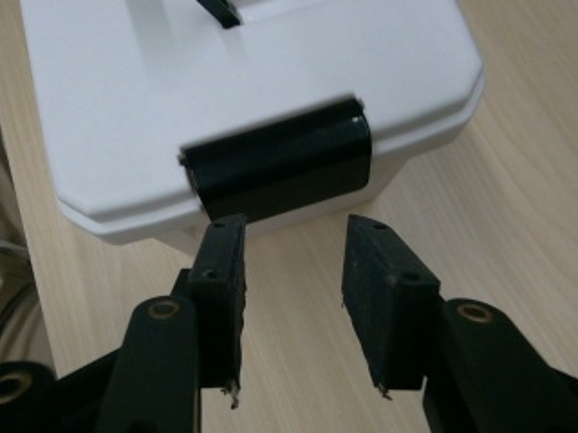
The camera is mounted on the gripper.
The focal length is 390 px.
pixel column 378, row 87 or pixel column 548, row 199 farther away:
pixel column 548, row 199
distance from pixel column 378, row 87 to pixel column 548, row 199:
20.9 cm
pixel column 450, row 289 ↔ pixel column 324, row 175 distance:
17.0 cm
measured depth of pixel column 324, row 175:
15.6 cm
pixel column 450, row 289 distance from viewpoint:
27.9 cm
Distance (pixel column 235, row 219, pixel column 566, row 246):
27.5 cm
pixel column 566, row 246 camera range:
28.7 cm
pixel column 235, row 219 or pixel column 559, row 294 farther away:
pixel column 559, row 294
